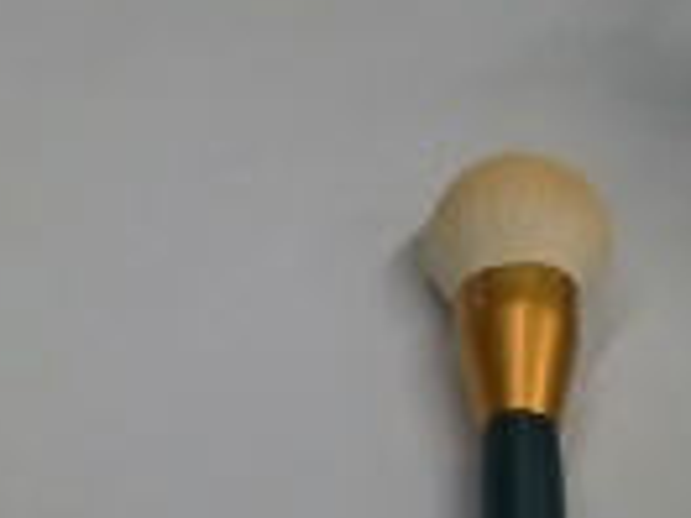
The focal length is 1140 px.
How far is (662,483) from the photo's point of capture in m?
0.26

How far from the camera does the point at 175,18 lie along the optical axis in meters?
0.43

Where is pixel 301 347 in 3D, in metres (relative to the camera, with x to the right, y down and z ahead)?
(-0.011, 0.022, 0.280)

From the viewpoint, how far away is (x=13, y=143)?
1.119 feet

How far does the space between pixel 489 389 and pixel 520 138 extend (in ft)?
0.51

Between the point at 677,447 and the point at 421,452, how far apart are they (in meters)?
0.06

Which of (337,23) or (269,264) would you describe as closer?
(269,264)

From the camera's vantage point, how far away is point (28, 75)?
377 mm

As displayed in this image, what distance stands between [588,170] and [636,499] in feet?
0.48

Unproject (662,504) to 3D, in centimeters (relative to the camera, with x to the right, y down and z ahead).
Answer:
(6.9, 5.4, 25.2)

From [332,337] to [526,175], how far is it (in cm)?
6.4

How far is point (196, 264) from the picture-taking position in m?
0.30

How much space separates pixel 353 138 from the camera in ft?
1.21

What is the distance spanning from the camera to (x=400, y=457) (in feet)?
0.83

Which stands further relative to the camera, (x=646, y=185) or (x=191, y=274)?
(x=646, y=185)

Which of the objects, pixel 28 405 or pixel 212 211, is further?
pixel 212 211

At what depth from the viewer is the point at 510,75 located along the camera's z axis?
1.380 ft
